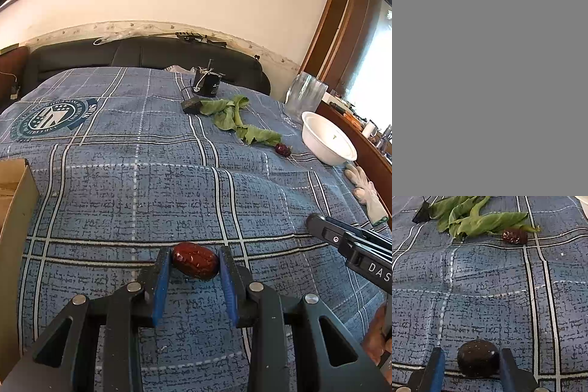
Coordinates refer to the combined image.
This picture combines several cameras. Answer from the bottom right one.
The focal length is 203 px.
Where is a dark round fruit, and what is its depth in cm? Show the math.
Pixel: (478, 358)
Opposite edges: (478, 339), (478, 378)
Size in pixels = 378 - 339 = 39 px
Physical size ≈ 2.5 cm
Distance = focal length × physical size / size in pixels = 203 × 2.5 / 39 = 13.0 cm
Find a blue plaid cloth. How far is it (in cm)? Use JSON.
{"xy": [587, 304], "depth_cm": 13.0}
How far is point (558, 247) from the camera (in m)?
0.18
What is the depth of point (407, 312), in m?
0.17
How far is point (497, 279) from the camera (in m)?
0.17
